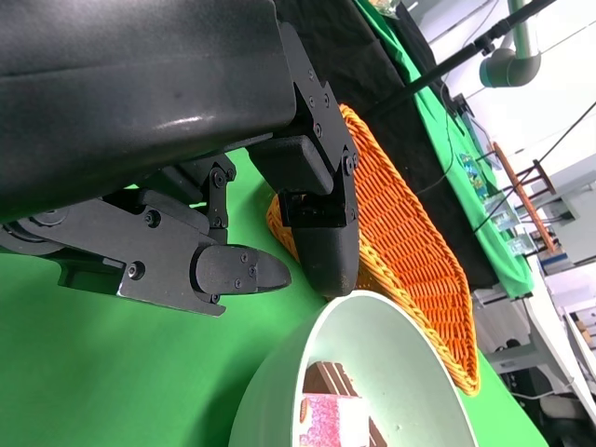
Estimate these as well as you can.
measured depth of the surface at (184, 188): 0.15 m
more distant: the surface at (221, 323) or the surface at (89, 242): the surface at (221, 323)
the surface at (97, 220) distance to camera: 0.09 m
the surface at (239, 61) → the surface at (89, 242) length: 0.06 m
